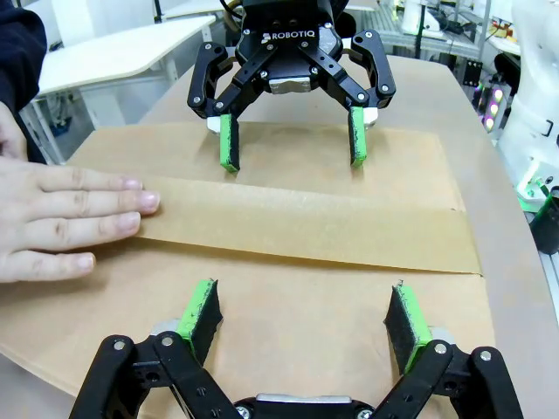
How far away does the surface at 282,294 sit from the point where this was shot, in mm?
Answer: Close to 164 mm.
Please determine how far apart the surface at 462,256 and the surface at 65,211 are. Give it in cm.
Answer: About 23.5 cm.
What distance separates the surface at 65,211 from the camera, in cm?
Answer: About 15.6 cm.
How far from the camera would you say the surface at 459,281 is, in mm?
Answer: That's 157 mm.
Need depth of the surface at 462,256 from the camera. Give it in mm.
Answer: It's about 167 mm away.
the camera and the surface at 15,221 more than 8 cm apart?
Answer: yes
